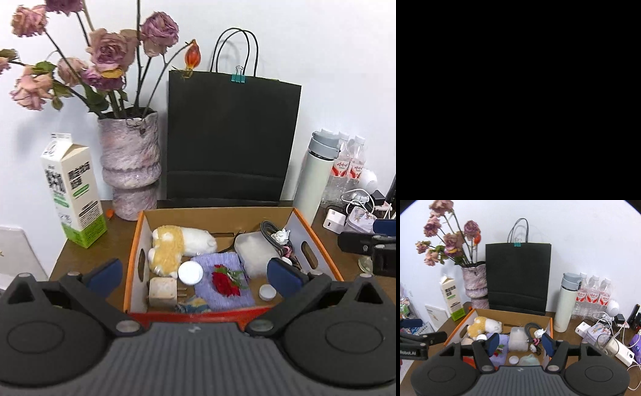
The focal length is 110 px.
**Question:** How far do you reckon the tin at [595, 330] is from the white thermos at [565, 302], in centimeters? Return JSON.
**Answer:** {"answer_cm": 16.5}

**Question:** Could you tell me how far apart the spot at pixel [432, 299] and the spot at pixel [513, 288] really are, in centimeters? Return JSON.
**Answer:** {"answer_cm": 89.4}

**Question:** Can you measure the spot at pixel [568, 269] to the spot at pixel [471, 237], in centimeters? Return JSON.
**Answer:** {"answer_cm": 39.5}

